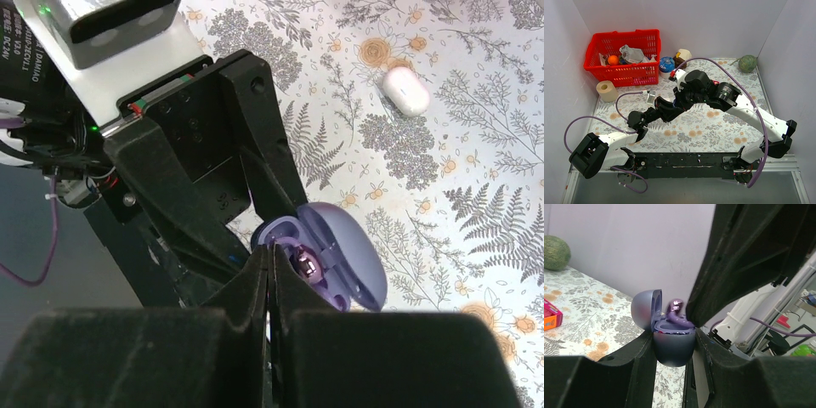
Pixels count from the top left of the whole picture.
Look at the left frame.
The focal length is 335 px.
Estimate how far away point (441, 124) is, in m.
0.42
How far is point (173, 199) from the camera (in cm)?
14.4
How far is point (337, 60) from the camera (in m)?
0.45
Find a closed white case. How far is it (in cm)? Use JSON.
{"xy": [406, 91], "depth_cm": 41.2}
